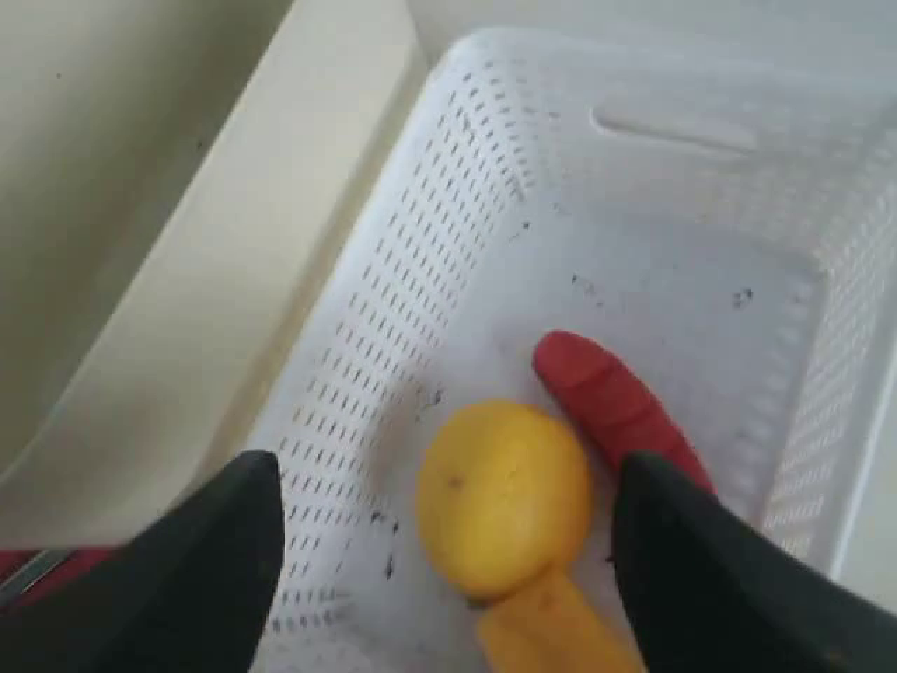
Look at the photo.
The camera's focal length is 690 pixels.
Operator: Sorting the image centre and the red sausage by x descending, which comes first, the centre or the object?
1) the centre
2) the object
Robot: 2
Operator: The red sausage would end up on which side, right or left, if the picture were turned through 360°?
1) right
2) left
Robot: 1
